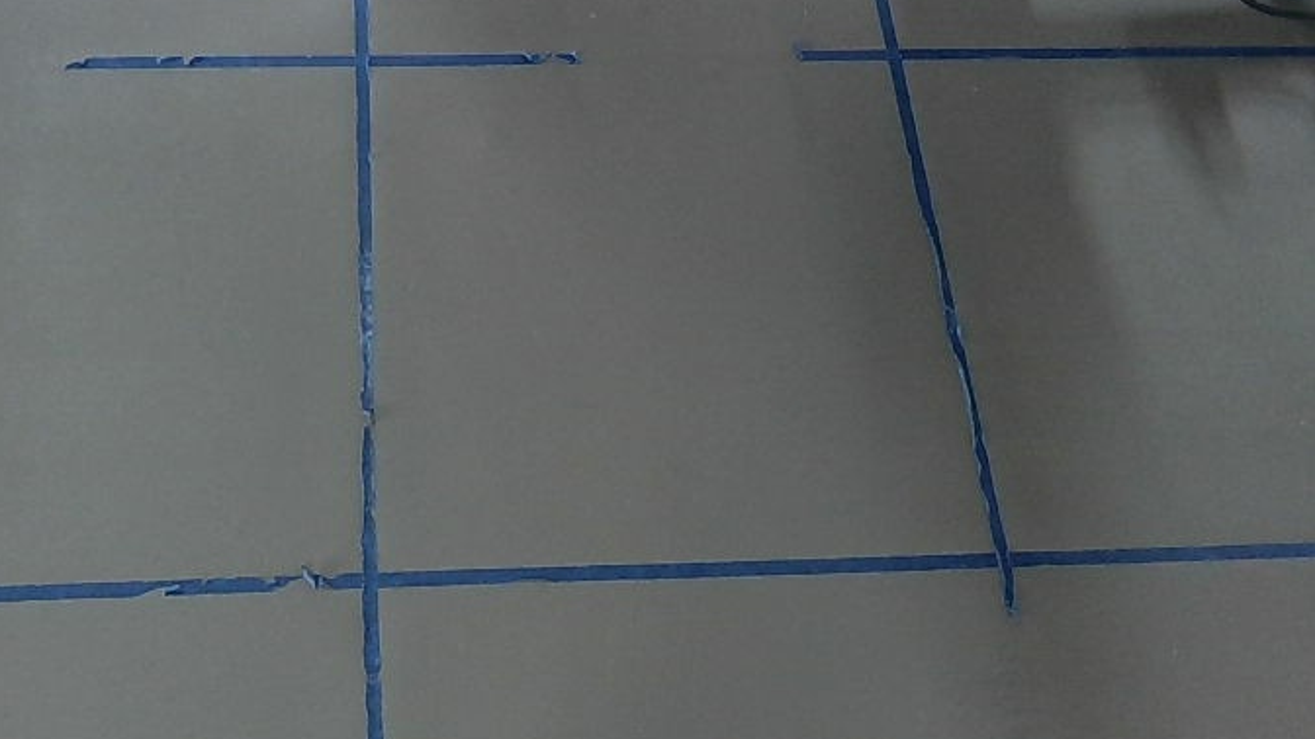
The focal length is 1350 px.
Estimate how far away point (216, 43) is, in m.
1.000
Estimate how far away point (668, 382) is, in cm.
90.0
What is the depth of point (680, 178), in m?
0.966
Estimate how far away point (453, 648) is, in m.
0.818
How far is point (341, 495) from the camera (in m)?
0.855
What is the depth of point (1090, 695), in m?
0.824
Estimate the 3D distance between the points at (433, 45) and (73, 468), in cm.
41.1
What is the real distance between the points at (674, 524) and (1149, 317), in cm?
37.7
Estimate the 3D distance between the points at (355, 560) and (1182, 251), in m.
0.627
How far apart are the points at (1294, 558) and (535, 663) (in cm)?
49.9
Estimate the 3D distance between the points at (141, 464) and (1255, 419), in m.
0.740
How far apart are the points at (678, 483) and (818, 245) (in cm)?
21.4
